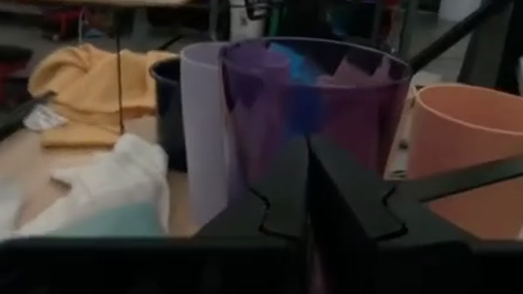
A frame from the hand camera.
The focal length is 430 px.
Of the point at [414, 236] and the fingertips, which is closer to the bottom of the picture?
The point at [414, 236].
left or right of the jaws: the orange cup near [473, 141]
Right.
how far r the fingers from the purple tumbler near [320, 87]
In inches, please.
3 inches.
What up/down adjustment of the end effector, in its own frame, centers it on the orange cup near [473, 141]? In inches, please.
Down by 2 inches.
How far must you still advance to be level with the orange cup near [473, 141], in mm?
105 millimetres.
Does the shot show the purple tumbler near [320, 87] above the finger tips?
Yes.
